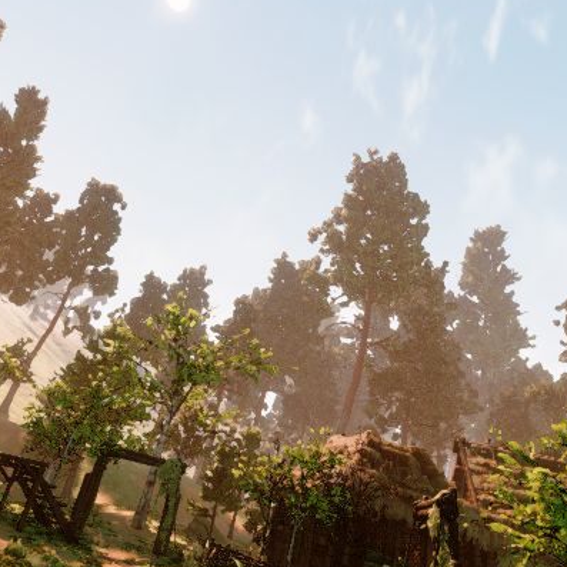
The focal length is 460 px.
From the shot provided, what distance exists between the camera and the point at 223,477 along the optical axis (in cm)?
2857

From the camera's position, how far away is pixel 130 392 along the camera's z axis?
96.6 feet

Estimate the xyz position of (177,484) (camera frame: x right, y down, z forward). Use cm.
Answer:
(-462, 881, 1926)

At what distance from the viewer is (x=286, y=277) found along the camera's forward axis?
7291cm

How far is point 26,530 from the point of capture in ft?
44.5

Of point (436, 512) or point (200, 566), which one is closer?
point (436, 512)

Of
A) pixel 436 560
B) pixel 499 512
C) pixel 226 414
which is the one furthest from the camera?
pixel 226 414

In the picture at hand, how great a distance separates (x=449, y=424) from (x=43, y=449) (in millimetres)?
51507

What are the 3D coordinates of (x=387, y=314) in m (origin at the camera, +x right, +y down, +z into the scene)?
(15.58, 5.01, 69.71)

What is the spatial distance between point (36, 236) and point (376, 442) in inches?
1751

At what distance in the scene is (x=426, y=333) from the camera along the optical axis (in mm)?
59429

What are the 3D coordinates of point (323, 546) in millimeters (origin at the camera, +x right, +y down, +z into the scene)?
(1467, 9872, 16712)

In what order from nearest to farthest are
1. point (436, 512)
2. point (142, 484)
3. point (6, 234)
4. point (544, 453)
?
point (436, 512)
point (544, 453)
point (142, 484)
point (6, 234)

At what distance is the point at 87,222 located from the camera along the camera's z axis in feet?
180

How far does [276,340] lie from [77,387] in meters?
38.9

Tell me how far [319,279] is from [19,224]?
36.8 m

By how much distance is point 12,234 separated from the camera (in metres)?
47.5

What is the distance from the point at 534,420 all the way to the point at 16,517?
79.9 m

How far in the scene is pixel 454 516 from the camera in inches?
375

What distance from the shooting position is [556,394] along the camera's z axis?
59.5 m

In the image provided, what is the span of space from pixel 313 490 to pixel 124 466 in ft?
110

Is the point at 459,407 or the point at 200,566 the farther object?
the point at 459,407

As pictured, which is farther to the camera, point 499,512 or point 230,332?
point 230,332
